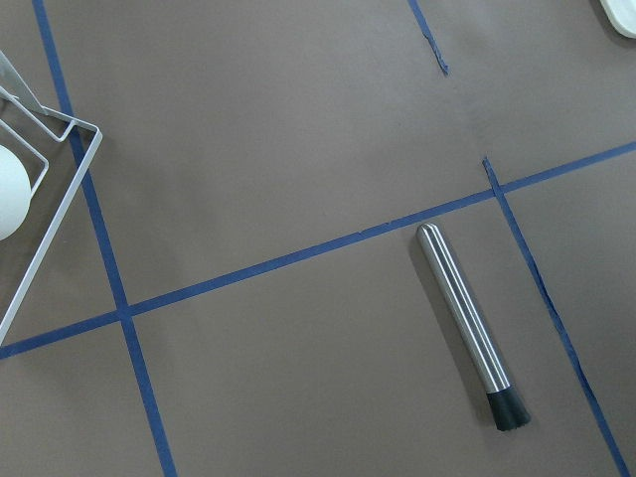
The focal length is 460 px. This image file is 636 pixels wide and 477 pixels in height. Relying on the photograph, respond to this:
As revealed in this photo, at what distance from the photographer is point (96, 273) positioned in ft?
1.365

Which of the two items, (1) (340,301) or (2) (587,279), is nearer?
(1) (340,301)

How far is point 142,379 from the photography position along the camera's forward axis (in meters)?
0.402

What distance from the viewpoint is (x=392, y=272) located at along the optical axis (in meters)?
0.464

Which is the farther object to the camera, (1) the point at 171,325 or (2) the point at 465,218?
(2) the point at 465,218

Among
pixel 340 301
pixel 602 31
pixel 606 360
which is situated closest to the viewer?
pixel 340 301

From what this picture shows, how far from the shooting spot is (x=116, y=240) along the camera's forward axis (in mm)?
426

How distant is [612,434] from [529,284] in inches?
6.65

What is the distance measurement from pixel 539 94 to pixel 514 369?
12.66 inches

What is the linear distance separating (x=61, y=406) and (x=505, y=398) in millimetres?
393

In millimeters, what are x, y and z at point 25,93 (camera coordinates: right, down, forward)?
(-262, -132, 411)

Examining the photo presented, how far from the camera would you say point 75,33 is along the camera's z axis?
1.532ft

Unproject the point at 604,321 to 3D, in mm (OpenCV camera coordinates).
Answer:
(306, 86, 492)

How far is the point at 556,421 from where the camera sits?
1.497ft

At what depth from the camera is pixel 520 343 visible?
1.541ft

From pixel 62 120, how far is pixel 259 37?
219 millimetres

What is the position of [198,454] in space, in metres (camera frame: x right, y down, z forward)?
(-0.103, 0.183, 0.395)

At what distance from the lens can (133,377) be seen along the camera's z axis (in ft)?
1.315

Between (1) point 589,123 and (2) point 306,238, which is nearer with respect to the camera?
(2) point 306,238

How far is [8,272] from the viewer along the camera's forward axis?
403 mm

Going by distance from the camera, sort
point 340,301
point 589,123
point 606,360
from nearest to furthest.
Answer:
point 340,301 → point 606,360 → point 589,123

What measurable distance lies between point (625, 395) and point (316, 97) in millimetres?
449

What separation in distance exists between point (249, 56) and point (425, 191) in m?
0.237
